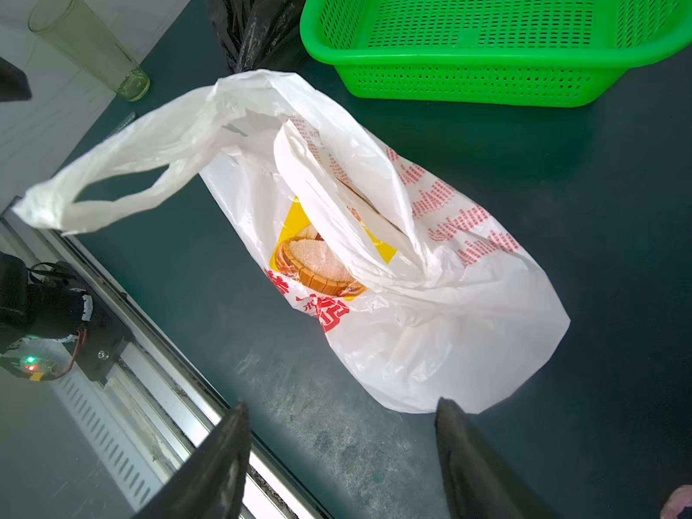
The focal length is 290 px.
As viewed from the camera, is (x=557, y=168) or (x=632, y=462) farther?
(x=557, y=168)

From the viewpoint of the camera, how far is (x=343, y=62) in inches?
12.78

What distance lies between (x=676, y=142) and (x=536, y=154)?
0.130m

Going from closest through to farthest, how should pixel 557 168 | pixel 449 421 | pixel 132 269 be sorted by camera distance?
1. pixel 449 421
2. pixel 557 168
3. pixel 132 269

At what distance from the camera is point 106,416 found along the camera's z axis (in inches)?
13.98

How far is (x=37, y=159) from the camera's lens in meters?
0.501

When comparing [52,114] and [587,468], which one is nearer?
[587,468]

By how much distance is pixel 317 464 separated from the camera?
29.7 centimetres

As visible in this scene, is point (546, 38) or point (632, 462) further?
point (546, 38)

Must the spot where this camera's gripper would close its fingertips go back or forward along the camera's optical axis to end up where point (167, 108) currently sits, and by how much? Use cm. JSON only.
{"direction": "forward", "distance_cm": 6.3}

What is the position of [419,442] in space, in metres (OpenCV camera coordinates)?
(0.070, 0.164, 0.286)

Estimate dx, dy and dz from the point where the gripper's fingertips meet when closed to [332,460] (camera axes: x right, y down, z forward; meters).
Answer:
(-0.010, 0.140, 0.200)

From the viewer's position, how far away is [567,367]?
28.0cm

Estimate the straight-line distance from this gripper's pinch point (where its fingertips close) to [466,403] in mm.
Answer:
146

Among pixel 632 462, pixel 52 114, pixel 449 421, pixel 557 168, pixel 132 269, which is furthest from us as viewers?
pixel 52 114

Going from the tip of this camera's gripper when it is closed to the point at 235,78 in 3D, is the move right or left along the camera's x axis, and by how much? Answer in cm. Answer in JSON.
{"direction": "left", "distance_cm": 6.4}

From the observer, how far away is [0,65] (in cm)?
14.1

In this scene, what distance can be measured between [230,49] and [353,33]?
17.8 cm

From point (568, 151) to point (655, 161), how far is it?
7.7cm

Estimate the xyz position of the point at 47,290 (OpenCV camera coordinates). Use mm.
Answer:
(-378, 37, 352)

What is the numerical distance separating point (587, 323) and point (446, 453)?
0.281 meters

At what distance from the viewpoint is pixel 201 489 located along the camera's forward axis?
0.220 feet

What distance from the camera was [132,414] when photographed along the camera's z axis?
0.348 metres

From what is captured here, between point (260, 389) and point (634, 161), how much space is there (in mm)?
468

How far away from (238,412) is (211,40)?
2.157 feet

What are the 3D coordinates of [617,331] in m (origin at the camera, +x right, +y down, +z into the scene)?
(0.250, 0.062, 0.280)

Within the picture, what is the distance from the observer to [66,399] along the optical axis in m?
0.374
